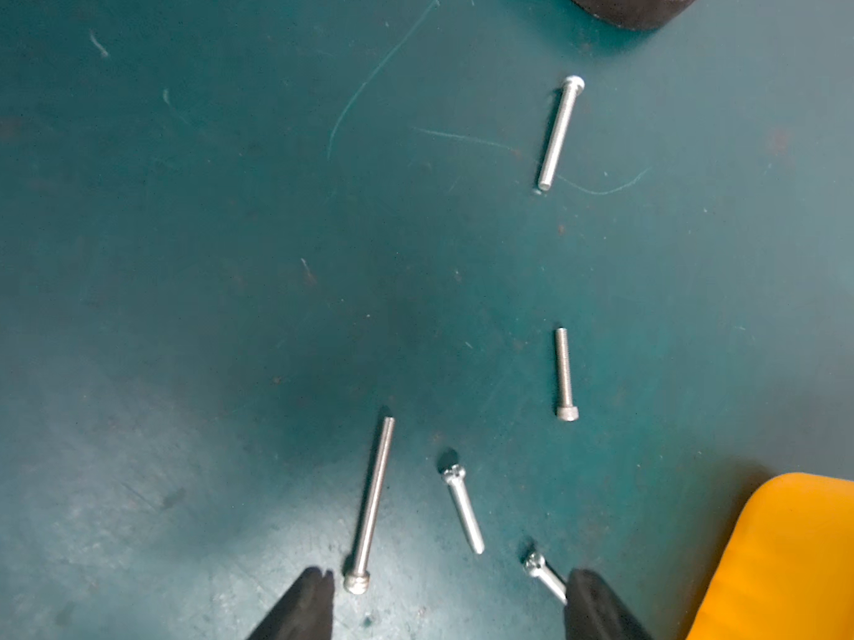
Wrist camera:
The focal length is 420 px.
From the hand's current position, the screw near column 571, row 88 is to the right.
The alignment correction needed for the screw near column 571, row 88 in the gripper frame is 4.7 centimeters to the right and 10.3 centimeters up.
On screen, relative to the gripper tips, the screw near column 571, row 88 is higher.
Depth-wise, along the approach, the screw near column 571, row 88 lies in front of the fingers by 13.1 centimeters.
